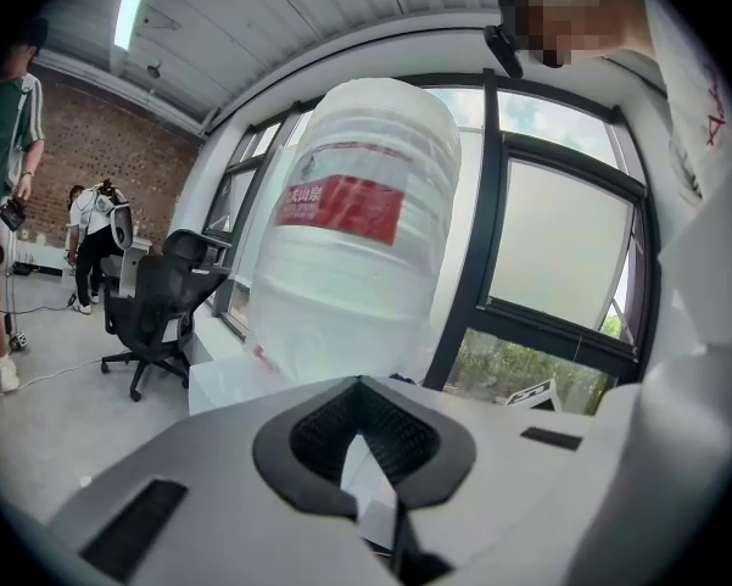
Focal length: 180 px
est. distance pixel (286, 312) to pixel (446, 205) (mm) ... 216
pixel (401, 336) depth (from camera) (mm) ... 192
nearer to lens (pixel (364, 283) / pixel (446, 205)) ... pixel (364, 283)
